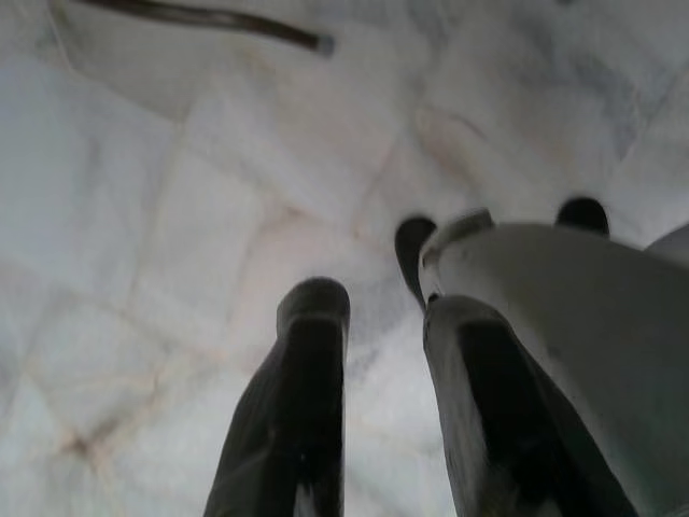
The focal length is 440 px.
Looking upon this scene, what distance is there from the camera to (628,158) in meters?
0.600

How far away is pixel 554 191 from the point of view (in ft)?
1.999

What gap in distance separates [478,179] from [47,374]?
2.345 feet

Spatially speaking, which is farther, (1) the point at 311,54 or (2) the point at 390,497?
(2) the point at 390,497

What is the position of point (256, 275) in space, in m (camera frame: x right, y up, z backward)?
(-0.133, -0.026, -0.641)

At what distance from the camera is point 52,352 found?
676 millimetres

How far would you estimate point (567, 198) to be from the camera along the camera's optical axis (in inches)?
24.01

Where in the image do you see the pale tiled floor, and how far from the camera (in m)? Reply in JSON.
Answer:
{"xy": [163, 215], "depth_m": 0.638}

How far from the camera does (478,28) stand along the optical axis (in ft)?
1.911

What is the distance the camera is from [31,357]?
67.8cm

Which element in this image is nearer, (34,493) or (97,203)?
(97,203)

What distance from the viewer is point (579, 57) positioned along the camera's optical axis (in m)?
0.583

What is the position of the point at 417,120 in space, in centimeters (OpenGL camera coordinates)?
(9.5, 18.8, -60.3)

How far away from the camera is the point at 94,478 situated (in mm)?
701

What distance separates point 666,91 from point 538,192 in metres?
0.210

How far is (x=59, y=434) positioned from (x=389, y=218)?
2.035 feet

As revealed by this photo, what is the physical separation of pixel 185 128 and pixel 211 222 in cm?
13.6
